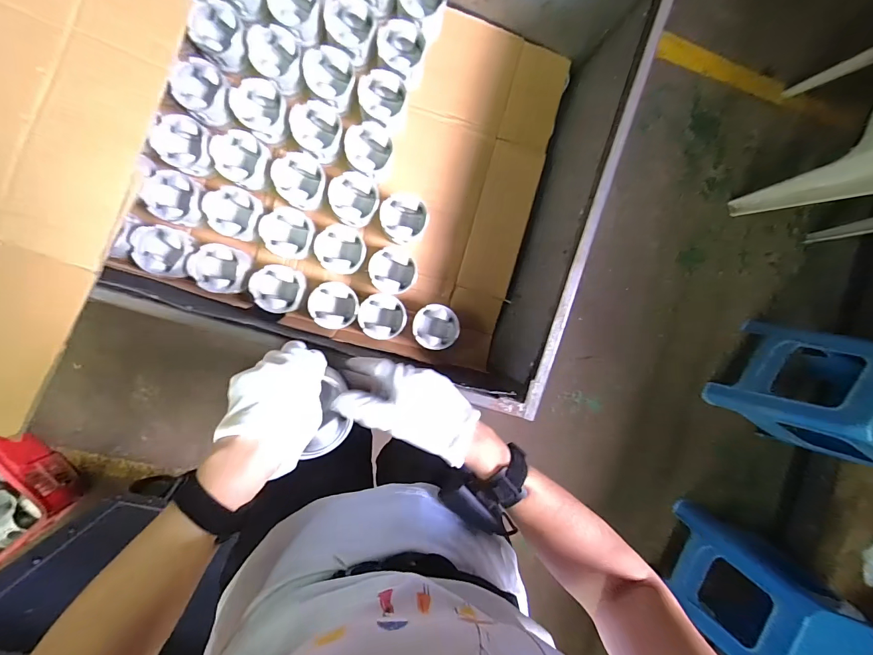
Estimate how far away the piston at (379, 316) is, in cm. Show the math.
Edge pixels: (357, 317), (407, 317)
Real size ≈ 10.6 cm
Apparent size = 407 − 357 = 50 px
Focal length ≈ 370 px
Depth = focal length × real size / apparent size = 370 × 10.6 / 50 = 78.4 cm
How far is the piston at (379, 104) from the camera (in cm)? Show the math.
Edge pixels: (390, 71), (390, 131)
Real size ≈ 12.4 cm
Apparent size = 131 − 71 = 60 px
Depth = focal length × real size / apparent size = 370 × 12.4 / 60 = 76.5 cm
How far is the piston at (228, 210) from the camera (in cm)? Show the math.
Edge pixels: (201, 200), (258, 221)
Real size ≈ 11.8 cm
Apparent size = √((258 − 201)² + (221 − 200)²) = 61 px
Depth = focal length × real size / apparent size = 370 × 11.8 / 61 = 71.6 cm
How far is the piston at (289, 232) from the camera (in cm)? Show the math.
Edge pixels: (257, 231), (315, 231)
Real size ≈ 11.6 cm
Apparent size = 315 − 257 = 58 px
Depth = focal length × real size / apparent size = 370 × 11.6 / 58 = 74.0 cm
